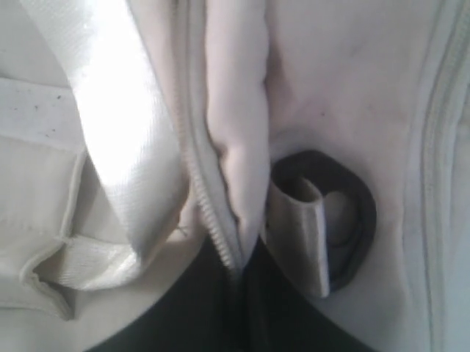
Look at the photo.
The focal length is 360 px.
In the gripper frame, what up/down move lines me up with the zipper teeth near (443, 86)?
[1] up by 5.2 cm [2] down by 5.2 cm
[1]
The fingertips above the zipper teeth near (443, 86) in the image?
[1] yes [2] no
[2]
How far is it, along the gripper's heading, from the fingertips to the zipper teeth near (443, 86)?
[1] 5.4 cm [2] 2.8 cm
[2]
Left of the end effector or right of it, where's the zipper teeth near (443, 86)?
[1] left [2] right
[2]
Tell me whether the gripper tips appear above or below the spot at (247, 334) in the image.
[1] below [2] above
[2]
